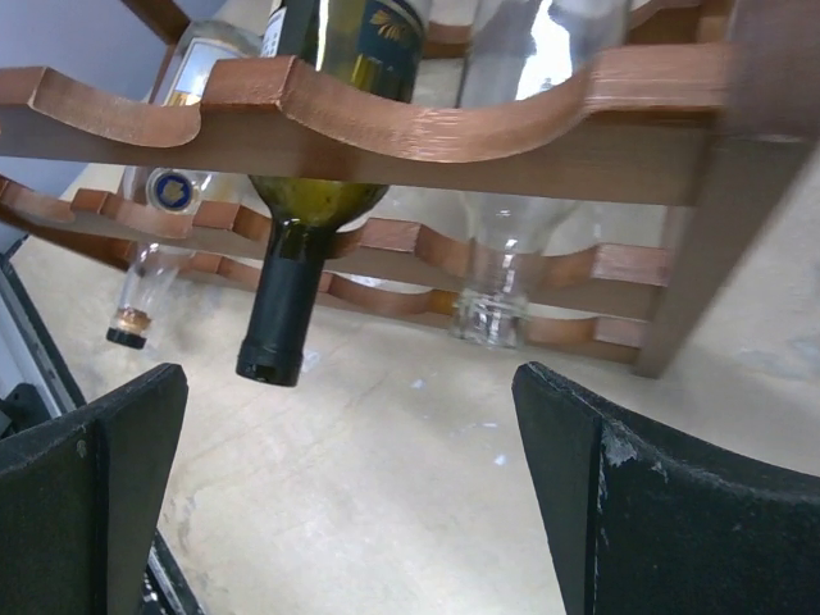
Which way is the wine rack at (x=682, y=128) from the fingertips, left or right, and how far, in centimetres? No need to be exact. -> 6 centimetres right
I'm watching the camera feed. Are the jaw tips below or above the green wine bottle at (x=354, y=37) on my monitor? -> below
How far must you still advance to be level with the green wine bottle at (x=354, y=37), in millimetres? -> 154 millimetres
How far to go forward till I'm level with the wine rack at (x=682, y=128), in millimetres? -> 6 millimetres
